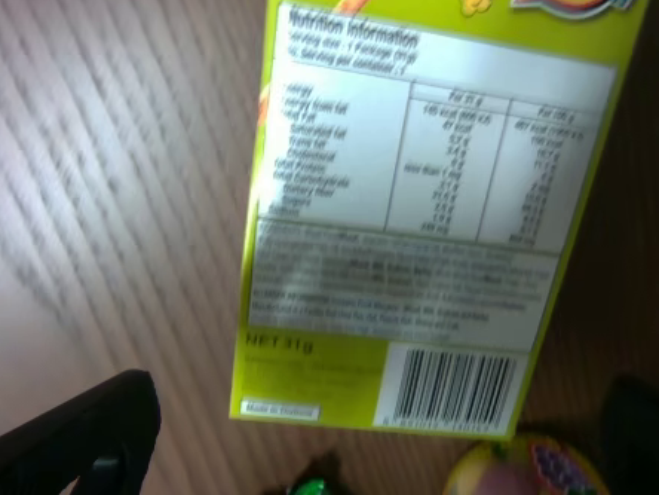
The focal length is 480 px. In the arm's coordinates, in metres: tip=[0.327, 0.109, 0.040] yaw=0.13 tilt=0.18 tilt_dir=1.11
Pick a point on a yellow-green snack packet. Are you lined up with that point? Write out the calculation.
Yellow-green snack packet: at (446, 66)
Where the gripper would land: (361, 332)
Error right in the picture ~ 0.017 m
Error up in the picture ~ 0.062 m
Picture right, in the arm's axes = (cos(yaw), sin(yaw)) = (cos(0.13), sin(0.13)) = (0.992, 0.130)
Picture up, in the arm's axes = (-sin(yaw), cos(yaw)) = (-0.130, 0.992)
Move = error right * picture right + error up * picture up = 0.017 * (0.992, 0.130) + 0.062 * (-0.130, 0.992) = (0.009, 0.064) m
New position = tip + move = (0.327, 0.109) + (0.009, 0.064) = (0.336, 0.173) m
Distance to move = sqrt(0.009**2 + 0.064**2) = 0.065 m
Lined up (within 0.02 m)? 0.065 >= 0.02, so no
